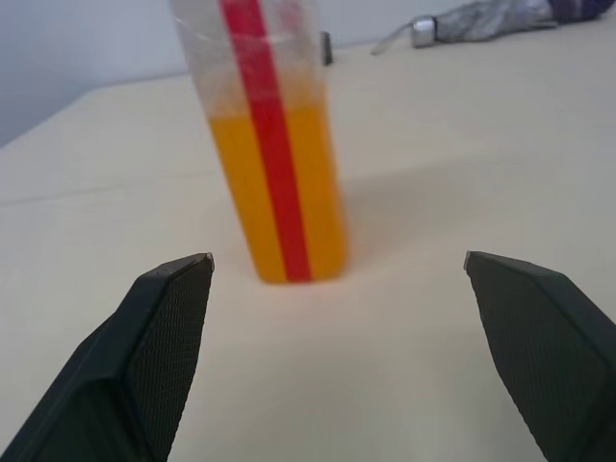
Tell me whether the orange drink at (278, 192) is closer to the camera than the point at (198, 301).
(A) Yes
(B) No
B
How far from the orange drink at (278, 192) is the point at (306, 294)?
(A) 7.0 cm
(B) 4.7 cm
(C) 3.2 cm
B
Give the depth of the point at (306, 294) relative to the camera.
(A) 10.7 cm
(B) 16.8 cm
(C) 26.3 cm
B
Could you estimate how far the point at (410, 413) is from the camera?
(A) 3.1 cm
(B) 5.8 cm
(C) 11.0 cm
C
The point at (288, 215) is how far from the camera?
(A) 15.7 cm
(B) 2.2 cm
(C) 4.2 cm
(D) 8.1 cm
A
Looking at this photo, what's the depth of the point at (276, 288)?
(A) 81.2 cm
(B) 17.4 cm
(C) 29.1 cm
(D) 48.6 cm
B
For my depth test, please say which of the point at (188, 331) and the point at (316, 83) is the farther object.
(A) the point at (316, 83)
(B) the point at (188, 331)
A
Estimate the real-world distance between the point at (198, 301) and the point at (276, 288).
(A) 8.5 cm
(B) 4.4 cm
A
